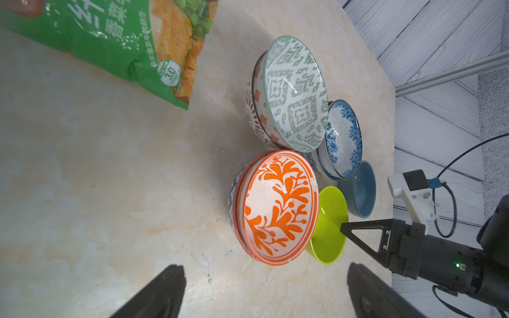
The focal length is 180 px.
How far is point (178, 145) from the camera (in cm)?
19.0
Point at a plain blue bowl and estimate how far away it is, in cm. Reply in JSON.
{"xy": [360, 189], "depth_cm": 41.6}
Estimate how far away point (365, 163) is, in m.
0.396
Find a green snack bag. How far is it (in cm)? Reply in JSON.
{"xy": [124, 41], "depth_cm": 13.5}
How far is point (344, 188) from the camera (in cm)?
35.4
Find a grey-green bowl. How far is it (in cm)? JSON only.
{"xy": [295, 93], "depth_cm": 25.1}
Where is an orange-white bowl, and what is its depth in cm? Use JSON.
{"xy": [277, 206], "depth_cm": 23.1}
